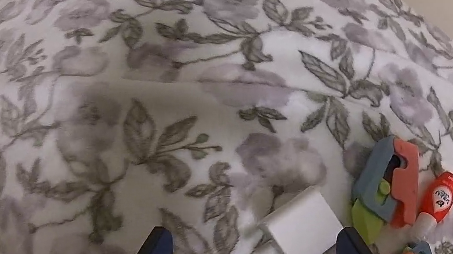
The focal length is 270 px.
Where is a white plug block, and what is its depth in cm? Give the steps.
Pixel: (305, 228)
Edge pixels: (287, 201), (324, 252)
Size in the image = sqrt((324 - 287)^2 + (252 - 201)^2) = 63 px
Physical size ≈ 4.1 cm
Distance = focal length * physical size / size in the image = 270 * 4.1 / 63 = 17.6 cm
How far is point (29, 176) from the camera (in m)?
0.168
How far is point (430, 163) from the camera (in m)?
0.223
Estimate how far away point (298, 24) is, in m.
0.252
